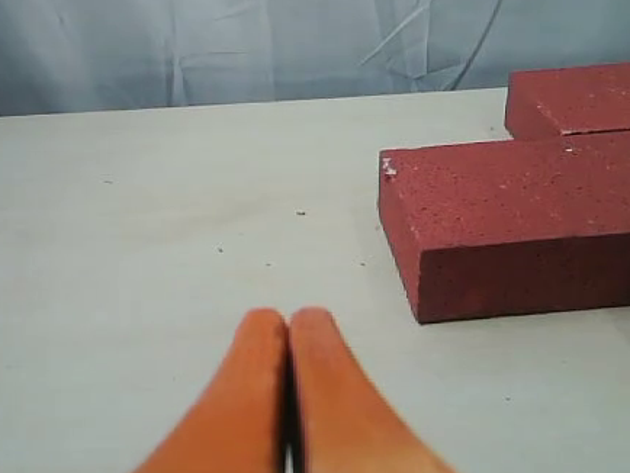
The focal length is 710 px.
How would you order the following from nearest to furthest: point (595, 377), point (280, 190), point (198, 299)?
1. point (595, 377)
2. point (198, 299)
3. point (280, 190)

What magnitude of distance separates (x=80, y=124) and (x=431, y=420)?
0.45 metres

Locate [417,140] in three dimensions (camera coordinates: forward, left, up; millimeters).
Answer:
(613, -88, 83)

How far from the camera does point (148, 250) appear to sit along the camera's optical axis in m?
0.48

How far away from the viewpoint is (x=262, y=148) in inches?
23.92

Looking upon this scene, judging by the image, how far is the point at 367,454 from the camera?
77 mm

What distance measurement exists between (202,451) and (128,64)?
0.68m

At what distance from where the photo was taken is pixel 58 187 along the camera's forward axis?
55.9 cm

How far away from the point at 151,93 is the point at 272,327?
65.3cm

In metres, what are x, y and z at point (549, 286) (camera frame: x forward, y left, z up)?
(0.410, -0.130, -0.027)

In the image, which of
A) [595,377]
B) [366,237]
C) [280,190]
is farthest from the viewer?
[280,190]

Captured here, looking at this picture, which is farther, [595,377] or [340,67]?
[340,67]

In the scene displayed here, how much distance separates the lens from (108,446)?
34.7cm

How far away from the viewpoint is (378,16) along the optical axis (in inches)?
27.37

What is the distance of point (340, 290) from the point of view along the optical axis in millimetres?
441

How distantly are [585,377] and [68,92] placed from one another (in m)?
0.56

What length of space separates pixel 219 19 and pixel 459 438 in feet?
1.58

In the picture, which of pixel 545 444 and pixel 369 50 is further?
pixel 369 50

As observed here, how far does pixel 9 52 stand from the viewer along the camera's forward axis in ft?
2.25

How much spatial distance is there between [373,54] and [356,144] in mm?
154

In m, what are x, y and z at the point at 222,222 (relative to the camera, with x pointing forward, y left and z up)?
(0.509, 0.066, 0.010)

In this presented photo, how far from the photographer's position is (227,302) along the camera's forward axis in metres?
0.43

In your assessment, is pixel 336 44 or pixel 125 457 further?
pixel 336 44
